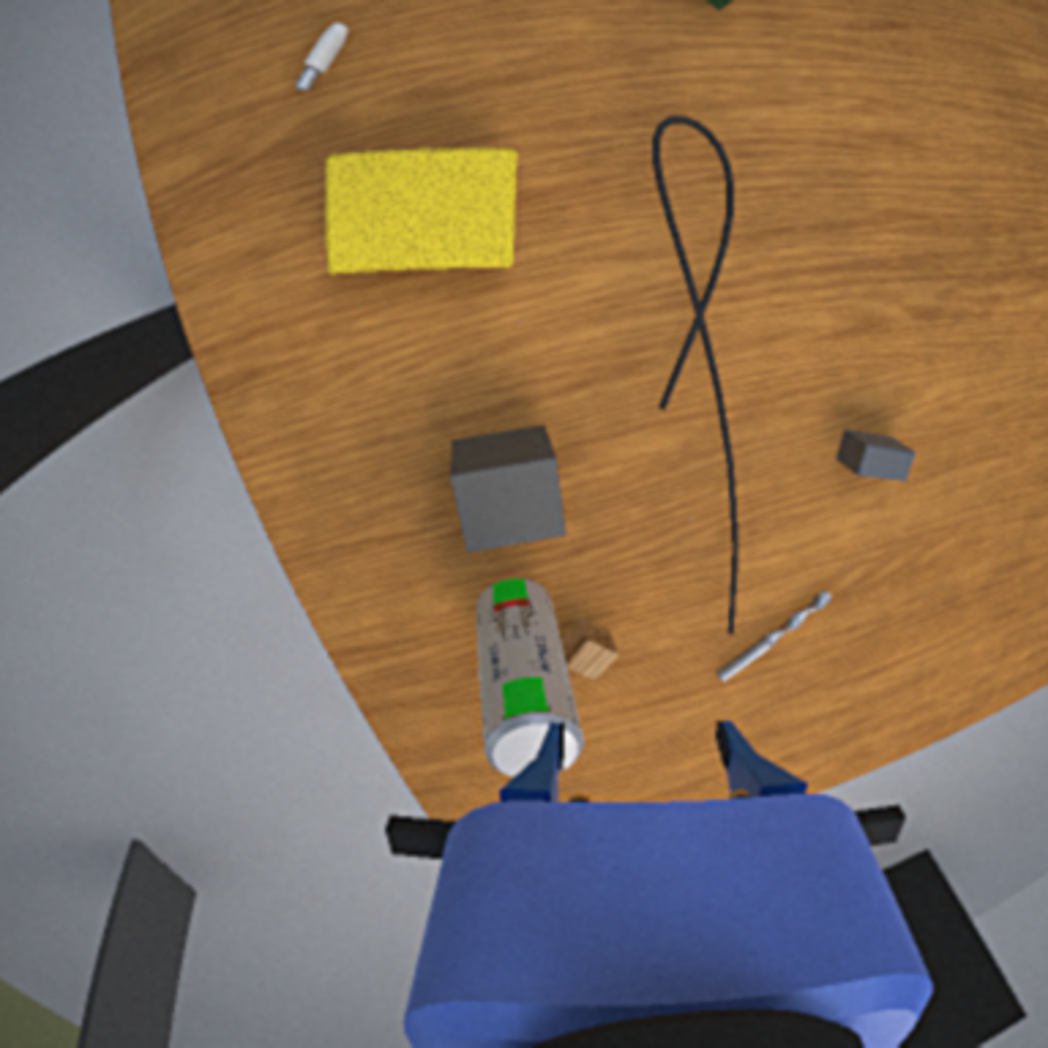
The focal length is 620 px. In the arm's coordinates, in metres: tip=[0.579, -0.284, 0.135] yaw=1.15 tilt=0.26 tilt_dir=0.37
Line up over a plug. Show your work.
Plug: pixel (320, 55)
Going straight down, the gripper lands at: (556, 478)
Offset right in the picture ≈ -0.116 m
Offset up in the picture ≈ 0.234 m
Picture right, in the arm's axes = (cos(yaw), sin(yaw)) = (cos(1.15), sin(1.15)) = (0.408, 0.913)
Picture up, in the arm's axes = (-sin(yaw), cos(yaw)) = (-0.913, 0.408)
Move = offset right × picture right + offset up × picture up = -0.116 × (0.408, 0.913) + 0.234 × (-0.913, 0.408) = (-0.261, -0.010) m
Goal = tip + move = (0.579, -0.284) + (-0.261, -0.010) = (0.318, -0.294) m
Distance to move = √((-0.261)² + (-0.010)²) = 0.261 m
Lined up before the move (within 0.02 m)? 0.261 ≥ 0.02, so no
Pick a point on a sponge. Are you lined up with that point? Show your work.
Sponge: pixel (421, 208)
Going straight down, the gripper lands at: (556, 478)
Offset right in the picture ≈ -0.062 m
Offset up in the picture ≈ 0.142 m
Picture right, in the arm's axes = (cos(yaw), sin(yaw)) = (cos(1.15), sin(1.15)) = (0.408, 0.913)
Picture up, in the arm's axes = (-sin(yaw), cos(yaw)) = (-0.913, 0.408)
Move = offset right × picture right + offset up × picture up = -0.062 × (0.408, 0.913) + 0.142 × (-0.913, 0.408) = (-0.155, 0.001) m
Goal = tip + move = (0.579, -0.284) + (-0.155, 0.001) = (0.424, -0.283) m
Distance to move = √((-0.155)² + 0.001²) = 0.155 m
Lined up (within 0.02 m)? 0.155 ≥ 0.02, so no
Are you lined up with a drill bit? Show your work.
Drill bit: pixel (770, 637)
Going straight down, the gripper lands at: (556, 478)
Offset right in the picture ≈ 0.175 m
Offset up in the picture ≈ -0.171 m
Picture right, in the arm's axes = (cos(yaw), sin(yaw)) = (cos(1.15), sin(1.15)) = (0.408, 0.913)
Picture up, in the arm's axes = (-sin(yaw), cos(yaw)) = (-0.913, 0.408)
Move = offset right × picture right + offset up × picture up = 0.175 × (0.408, 0.913) + (-0.171) × (-0.913, 0.408) = (0.228, 0.090) m
Goal = tip + move = (0.579, -0.284) + (0.228, 0.090) = (0.807, -0.194) m
Distance to move = √(0.228² + 0.090²) = 0.245 m
Lined up (within 0.02 m)? 0.245 ≥ 0.02, so no
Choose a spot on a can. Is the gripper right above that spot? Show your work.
Can: pixel (522, 675)
Going straight down, the gripper lands at: (556, 478)
Offset right in the picture ≈ -0.027 m
Offset up in the picture ≈ -0.092 m
Picture right, in the arm's axes = (cos(yaw), sin(yaw)) = (cos(1.15), sin(1.15)) = (0.408, 0.913)
Picture up, in the arm's axes = (-sin(yaw), cos(yaw)) = (-0.913, 0.408)
Move = offset right × picture right + offset up × picture up = -0.027 × (0.408, 0.913) + (-0.092) × (-0.913, 0.408) = (0.073, -0.062) m
Goal = tip + move = (0.579, -0.284) + (0.073, -0.062) = (0.652, -0.346) m
Distance to move = √(0.073² + (-0.062)²) = 0.096 m
Lined up (within 0.02 m)? 0.096 ≥ 0.02, so no
